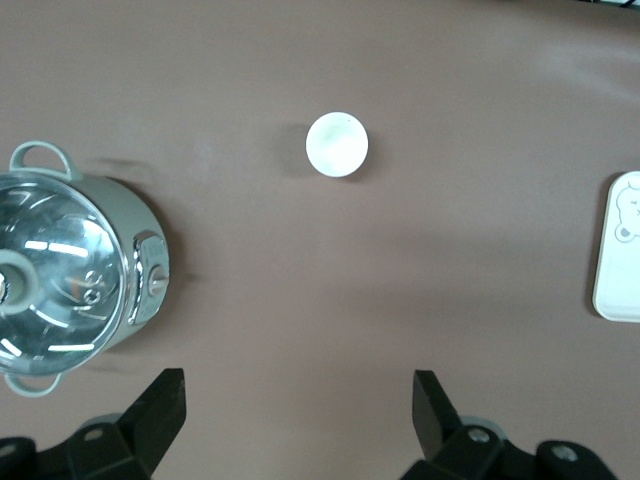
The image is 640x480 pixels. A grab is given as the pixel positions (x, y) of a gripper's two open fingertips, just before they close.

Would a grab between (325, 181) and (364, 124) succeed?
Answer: Yes

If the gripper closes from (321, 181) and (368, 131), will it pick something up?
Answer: Yes

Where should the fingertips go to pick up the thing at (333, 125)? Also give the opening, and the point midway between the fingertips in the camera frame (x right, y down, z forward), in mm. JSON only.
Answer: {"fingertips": [[303, 141], [369, 156]], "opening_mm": 90, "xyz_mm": [17, -126, 511]}

